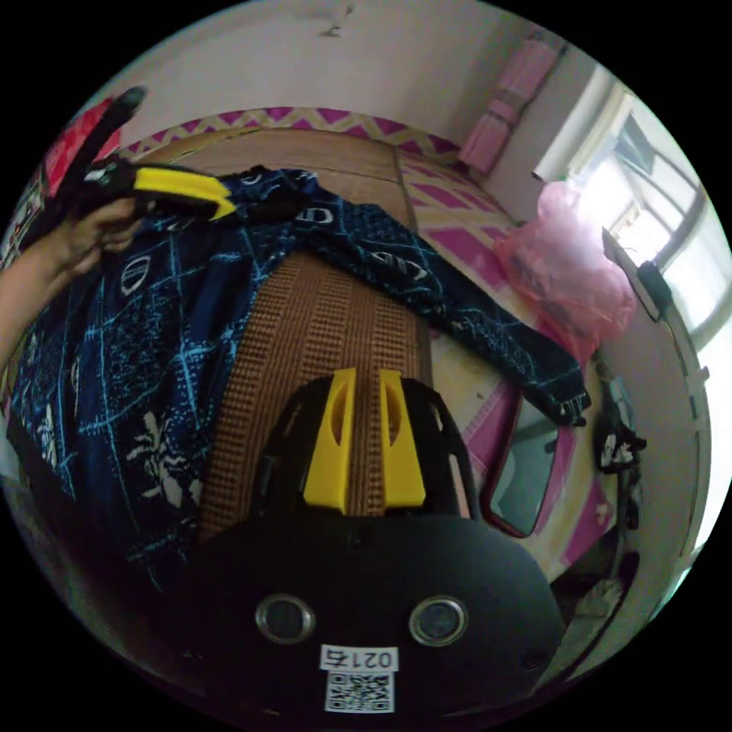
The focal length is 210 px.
What distance is the spot at pixel (232, 226) from the camera at?
=> Roughly 10.3 inches
I want to know how far the spot at pixel (322, 372) is from the camera.
=> Roughly 8.6 inches
Estimate the camera's range to the spot at pixel (470, 441).
=> Roughly 9.3 inches
Can you tell how far the spot at pixel (373, 390) is from the camera?
=> Roughly 8.8 inches
Does the spot at pixel (363, 374) fall at a range of less than 15 inches from the camera? True or false?
=> True
What is the true 3D distance from the spot at pixel (470, 441) to the spot at pixel (373, 390)?
=> Roughly 5.3 inches
